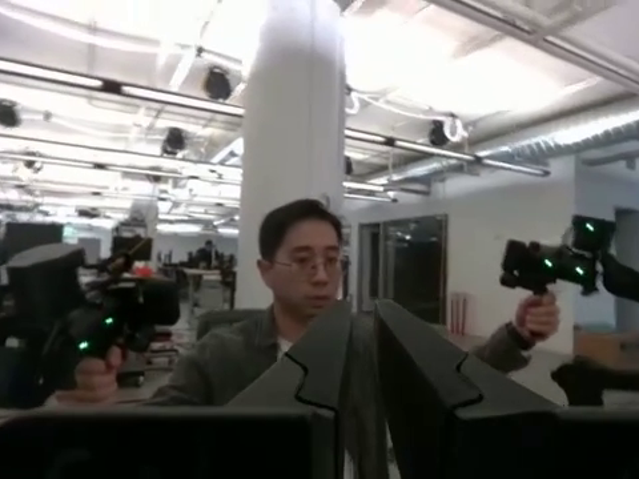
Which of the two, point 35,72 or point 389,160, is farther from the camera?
point 389,160

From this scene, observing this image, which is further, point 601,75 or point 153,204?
point 153,204

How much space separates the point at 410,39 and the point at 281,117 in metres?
1.346

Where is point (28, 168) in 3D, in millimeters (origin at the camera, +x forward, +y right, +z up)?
(4784, -3204, 785)

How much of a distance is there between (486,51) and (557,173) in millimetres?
2333

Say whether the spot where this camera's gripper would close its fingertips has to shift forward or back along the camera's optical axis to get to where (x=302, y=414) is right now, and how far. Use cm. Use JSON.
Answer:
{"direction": "back", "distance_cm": 7.2}

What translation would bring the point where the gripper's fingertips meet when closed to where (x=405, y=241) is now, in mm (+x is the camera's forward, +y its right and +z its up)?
(5823, 1171, -10)

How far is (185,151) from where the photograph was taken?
5436 millimetres

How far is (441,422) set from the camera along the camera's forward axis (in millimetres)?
68

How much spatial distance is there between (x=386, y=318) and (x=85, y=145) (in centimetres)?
569.6

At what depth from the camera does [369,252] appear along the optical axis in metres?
6.046

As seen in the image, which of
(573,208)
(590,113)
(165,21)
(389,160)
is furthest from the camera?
(389,160)

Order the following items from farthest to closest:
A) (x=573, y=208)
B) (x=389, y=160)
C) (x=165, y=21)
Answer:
(x=389, y=160)
(x=573, y=208)
(x=165, y=21)

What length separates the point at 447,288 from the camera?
5.689m

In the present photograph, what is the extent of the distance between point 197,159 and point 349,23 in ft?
9.476

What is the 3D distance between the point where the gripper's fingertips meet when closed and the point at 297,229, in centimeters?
79.8

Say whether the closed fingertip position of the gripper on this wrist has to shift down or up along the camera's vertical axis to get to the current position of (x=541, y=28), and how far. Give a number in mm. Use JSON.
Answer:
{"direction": "up", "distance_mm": 1455}

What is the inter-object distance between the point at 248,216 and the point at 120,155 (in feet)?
9.774

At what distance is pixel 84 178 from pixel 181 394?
199.75 inches

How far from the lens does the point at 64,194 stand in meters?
4.999

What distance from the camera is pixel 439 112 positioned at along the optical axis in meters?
4.752

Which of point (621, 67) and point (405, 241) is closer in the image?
point (621, 67)

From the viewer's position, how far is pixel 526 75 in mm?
3918

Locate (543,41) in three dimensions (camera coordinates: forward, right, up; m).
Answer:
(3.077, 1.623, 1.428)

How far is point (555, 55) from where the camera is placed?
10.505 feet

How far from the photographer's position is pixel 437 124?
5037mm

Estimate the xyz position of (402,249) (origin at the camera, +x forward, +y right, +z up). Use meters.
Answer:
(5.941, 1.149, -0.139)
